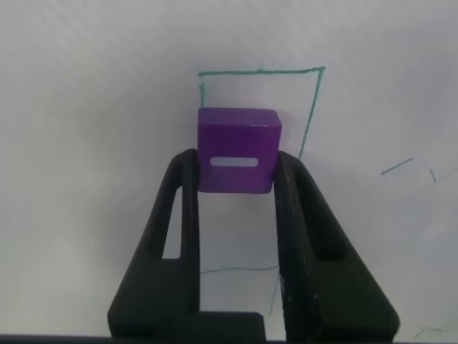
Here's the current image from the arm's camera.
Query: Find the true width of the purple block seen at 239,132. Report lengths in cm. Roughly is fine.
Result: 3 centimetres
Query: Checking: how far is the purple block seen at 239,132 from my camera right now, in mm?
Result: 110 millimetres
